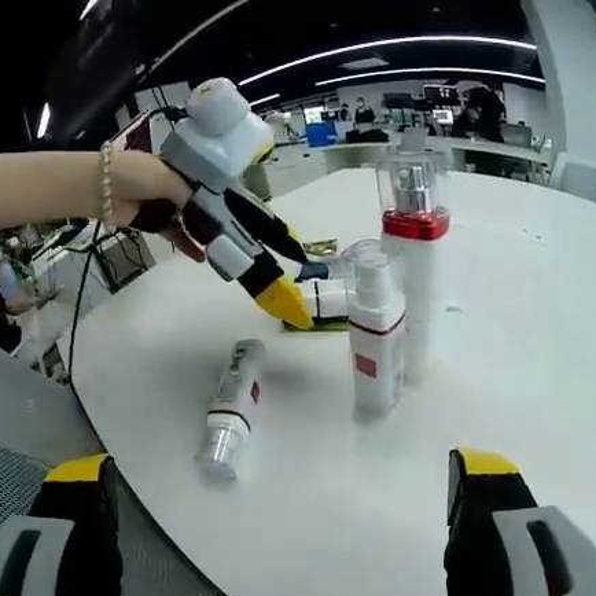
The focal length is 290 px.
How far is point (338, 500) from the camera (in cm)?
15.9
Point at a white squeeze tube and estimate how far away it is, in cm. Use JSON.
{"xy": [234, 405], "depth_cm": 20.6}
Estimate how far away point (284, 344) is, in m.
0.291
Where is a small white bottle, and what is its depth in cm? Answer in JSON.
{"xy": [376, 309], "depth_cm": 14.5}
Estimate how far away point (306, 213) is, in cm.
63.3
